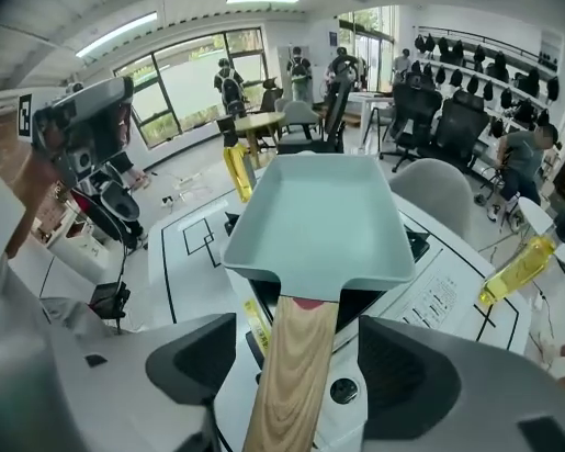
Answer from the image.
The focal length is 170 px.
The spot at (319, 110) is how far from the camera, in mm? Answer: About 4020 millimetres from the camera.
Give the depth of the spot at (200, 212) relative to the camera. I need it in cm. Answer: 45 centimetres, roughly.
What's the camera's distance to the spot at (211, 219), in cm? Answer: The spot at (211, 219) sits about 42 centimetres away.
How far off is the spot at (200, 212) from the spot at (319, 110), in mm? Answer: It comes to 4917 millimetres.
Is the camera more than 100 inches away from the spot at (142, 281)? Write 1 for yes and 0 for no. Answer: 0
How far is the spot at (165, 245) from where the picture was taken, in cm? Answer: Depth: 38 centimetres.
